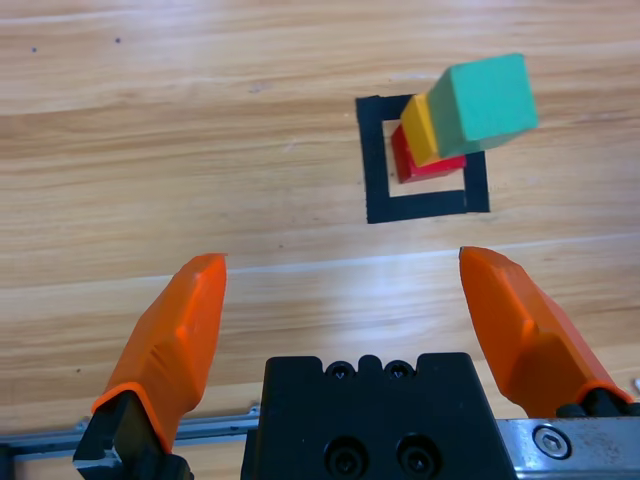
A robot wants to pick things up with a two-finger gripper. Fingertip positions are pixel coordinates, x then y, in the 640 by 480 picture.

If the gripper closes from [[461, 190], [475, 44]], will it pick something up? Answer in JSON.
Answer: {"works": true}

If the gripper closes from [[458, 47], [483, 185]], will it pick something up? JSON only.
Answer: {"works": true}

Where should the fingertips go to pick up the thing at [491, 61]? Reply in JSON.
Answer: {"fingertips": [[400, 83], [536, 146]]}

